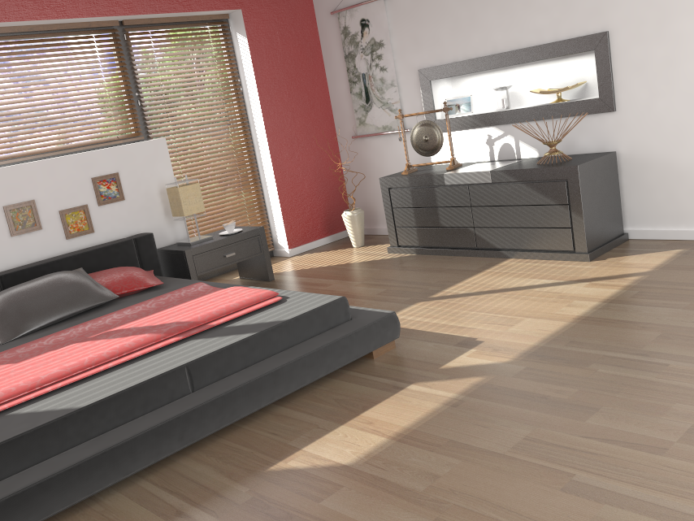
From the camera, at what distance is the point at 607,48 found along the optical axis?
4.61 meters

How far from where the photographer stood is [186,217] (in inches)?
229

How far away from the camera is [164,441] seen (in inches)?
106

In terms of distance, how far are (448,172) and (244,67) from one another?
2.09 meters

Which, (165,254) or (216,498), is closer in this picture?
(216,498)

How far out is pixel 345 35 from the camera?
6211 millimetres

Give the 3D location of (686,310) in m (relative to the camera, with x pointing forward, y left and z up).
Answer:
(3.39, -1.60, -0.24)

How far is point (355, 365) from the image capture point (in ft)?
11.3

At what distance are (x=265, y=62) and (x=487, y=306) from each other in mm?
3188

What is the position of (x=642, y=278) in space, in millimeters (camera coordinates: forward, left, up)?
(3985, -1636, -99)

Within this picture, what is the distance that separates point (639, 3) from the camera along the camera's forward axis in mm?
4410

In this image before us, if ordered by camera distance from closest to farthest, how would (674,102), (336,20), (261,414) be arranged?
(261,414)
(674,102)
(336,20)

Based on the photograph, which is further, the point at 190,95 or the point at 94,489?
the point at 190,95

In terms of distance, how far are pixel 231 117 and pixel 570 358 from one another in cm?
392

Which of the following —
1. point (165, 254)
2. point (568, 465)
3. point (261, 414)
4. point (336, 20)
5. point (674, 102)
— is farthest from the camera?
point (336, 20)

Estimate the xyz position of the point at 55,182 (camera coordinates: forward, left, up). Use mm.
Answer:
(4822, 1948, 522)

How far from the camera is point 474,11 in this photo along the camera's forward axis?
207 inches

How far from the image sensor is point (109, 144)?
5.34m

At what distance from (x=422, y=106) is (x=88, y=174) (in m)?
2.63

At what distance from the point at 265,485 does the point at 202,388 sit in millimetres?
631

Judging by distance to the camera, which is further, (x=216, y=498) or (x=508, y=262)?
(x=508, y=262)

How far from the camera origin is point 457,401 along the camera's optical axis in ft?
9.42

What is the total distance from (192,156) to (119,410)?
342 cm
